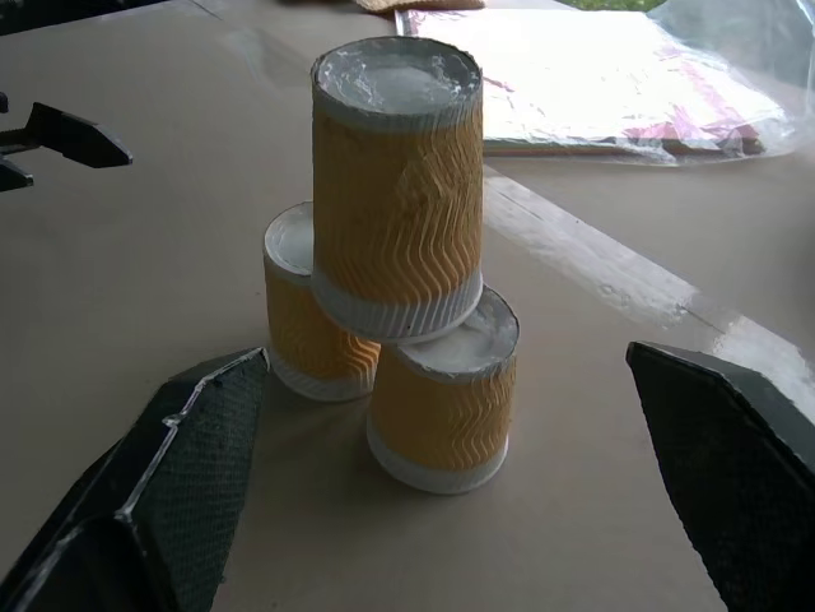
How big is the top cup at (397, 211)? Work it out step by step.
Physical size ≈ 11.0 cm
Edge pixels: (397, 37), (397, 342)
Apparent size = 342 - 37 = 305 px
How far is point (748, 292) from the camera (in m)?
0.338
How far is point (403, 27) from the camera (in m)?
0.592
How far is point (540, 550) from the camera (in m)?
0.223
